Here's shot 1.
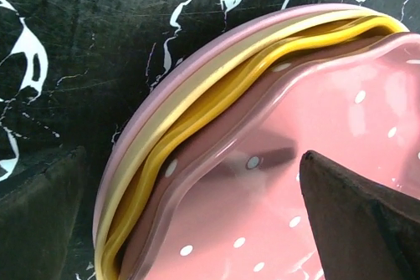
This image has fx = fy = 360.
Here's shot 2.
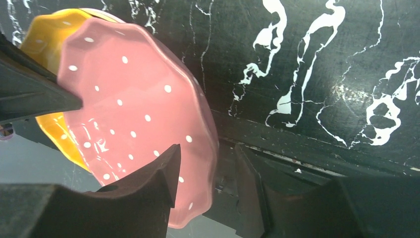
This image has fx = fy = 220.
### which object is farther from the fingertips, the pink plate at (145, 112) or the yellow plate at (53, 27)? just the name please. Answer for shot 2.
yellow plate

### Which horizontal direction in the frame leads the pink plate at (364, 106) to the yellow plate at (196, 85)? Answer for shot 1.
left

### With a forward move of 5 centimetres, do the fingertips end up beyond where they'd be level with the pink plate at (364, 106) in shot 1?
Yes

